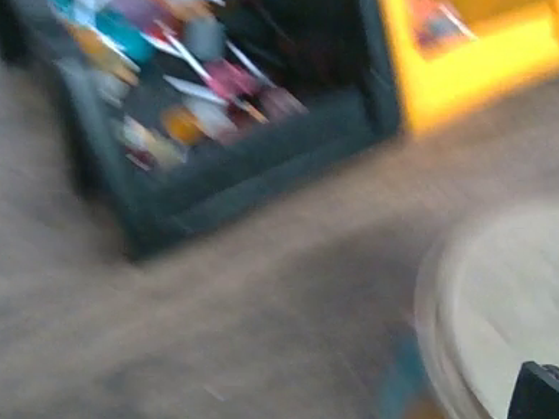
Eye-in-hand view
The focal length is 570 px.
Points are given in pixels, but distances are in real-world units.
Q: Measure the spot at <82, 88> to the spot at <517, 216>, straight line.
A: ~126 millimetres
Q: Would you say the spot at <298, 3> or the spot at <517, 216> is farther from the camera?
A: The spot at <298, 3>
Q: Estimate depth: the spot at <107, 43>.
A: ~265 millimetres
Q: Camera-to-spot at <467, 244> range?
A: ~148 millimetres
